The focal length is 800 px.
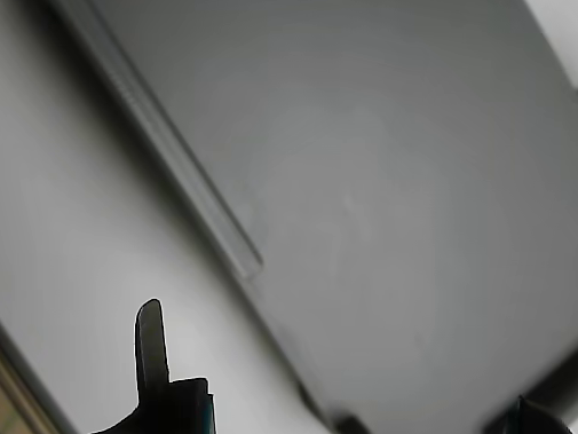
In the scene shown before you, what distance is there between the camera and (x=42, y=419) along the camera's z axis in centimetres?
26.9

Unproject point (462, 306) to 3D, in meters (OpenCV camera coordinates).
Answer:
(0.059, 0.030, 0.261)

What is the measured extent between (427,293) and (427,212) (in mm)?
27

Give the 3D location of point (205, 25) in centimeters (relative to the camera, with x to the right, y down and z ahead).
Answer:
(-2.6, -6.0, 24.0)

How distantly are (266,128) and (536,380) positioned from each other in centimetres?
13.1

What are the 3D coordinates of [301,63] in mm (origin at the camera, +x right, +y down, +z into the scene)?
(4, -49, 247)

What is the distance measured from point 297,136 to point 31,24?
0.349ft

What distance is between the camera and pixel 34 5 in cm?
26.2

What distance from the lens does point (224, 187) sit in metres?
0.241

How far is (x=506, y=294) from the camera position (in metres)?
0.265

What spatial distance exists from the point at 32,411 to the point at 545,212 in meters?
0.199

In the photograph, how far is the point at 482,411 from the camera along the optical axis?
0.867 ft

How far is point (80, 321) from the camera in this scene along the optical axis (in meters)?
0.276

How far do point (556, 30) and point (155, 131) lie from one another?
18.0 cm

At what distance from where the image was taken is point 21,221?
0.879 feet

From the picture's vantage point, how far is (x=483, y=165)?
26.1 centimetres

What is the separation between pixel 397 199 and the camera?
0.834ft

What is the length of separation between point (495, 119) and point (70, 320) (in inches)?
6.54
